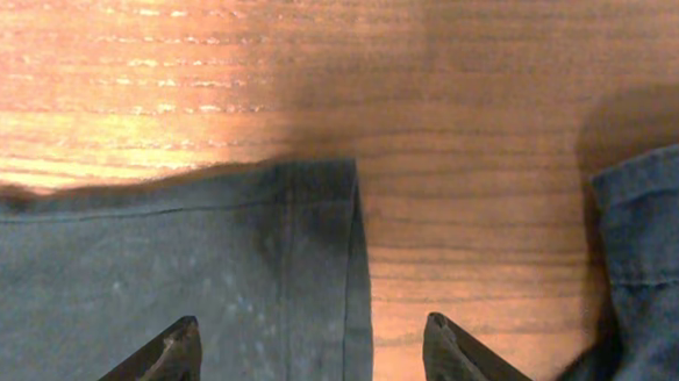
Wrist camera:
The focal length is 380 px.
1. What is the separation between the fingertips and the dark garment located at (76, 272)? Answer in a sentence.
I estimate 0.090 m.
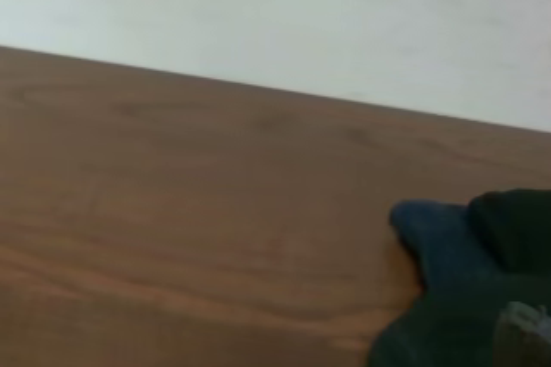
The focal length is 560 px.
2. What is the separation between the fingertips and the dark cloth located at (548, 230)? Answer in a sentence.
I estimate 0.334 m.
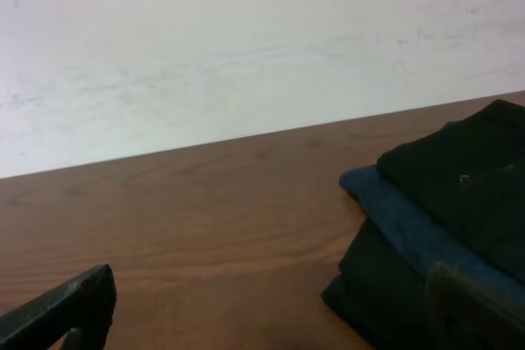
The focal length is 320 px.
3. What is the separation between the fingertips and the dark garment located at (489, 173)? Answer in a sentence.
I estimate 0.331 m.
